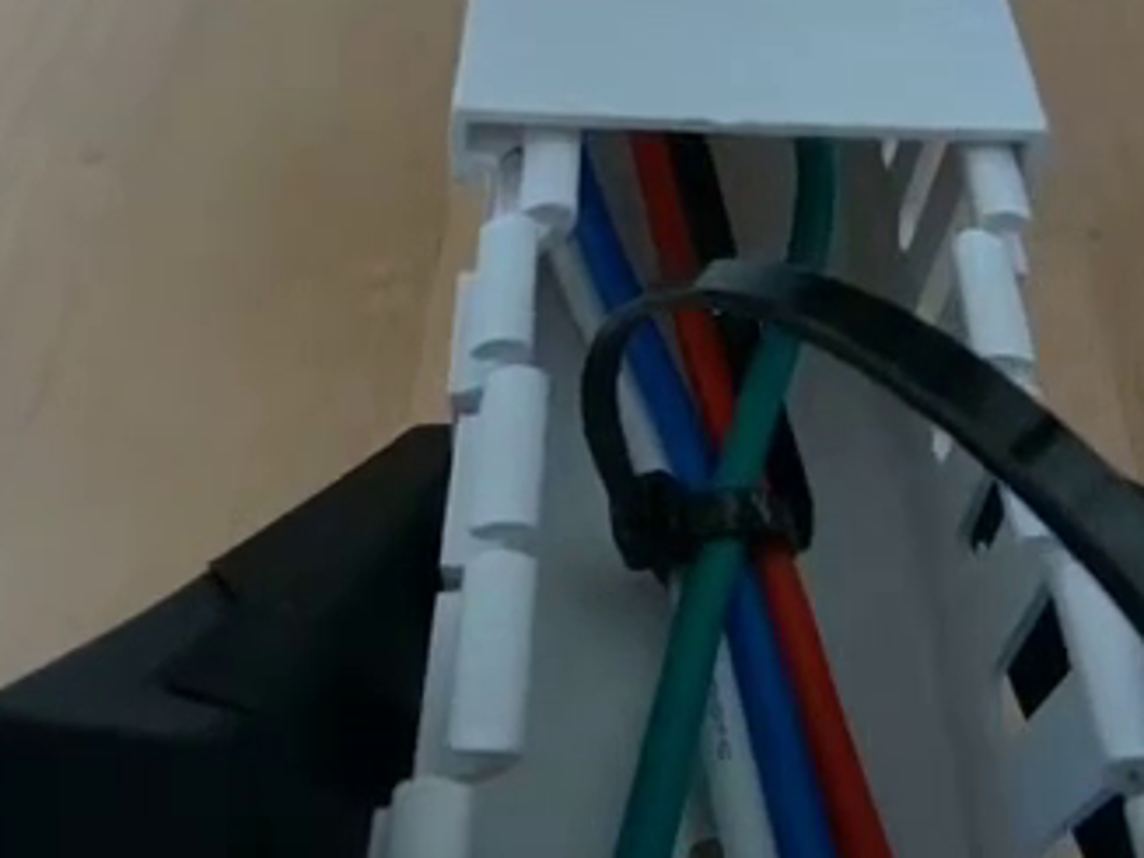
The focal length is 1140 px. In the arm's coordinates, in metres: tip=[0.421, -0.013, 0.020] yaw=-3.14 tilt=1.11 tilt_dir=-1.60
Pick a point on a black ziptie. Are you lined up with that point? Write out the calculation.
Black ziptie: pixel (673, 499)
Going straight down, the gripper lands at: (731, 477)
Error right in the image ≈ -0.006 m
Error up in the image ≈ -0.004 m
Image right, in the arm's axes = (cos(yaw), sin(yaw)) = (cos(-3.14), sin(-3.14)) = (-1.000, -0.002)
Image up, in the arm's axes = (-sin(yaw), cos(yaw)) = (0.002, -1.000)
Move = error right · image right + error up · image up = -0.006 · (-1.000, -0.002) + (-0.004) · (0.002, -1.000) = (0.006, 0.004) m
Target = tip + move = (0.421, -0.013) + (0.006, 0.004) = (0.427, -0.009) m
Length of the move = √(0.006² + 0.004²) = 0.007 m
Lined up (within 0.02 m)? 0.007 < 0.02, so yes
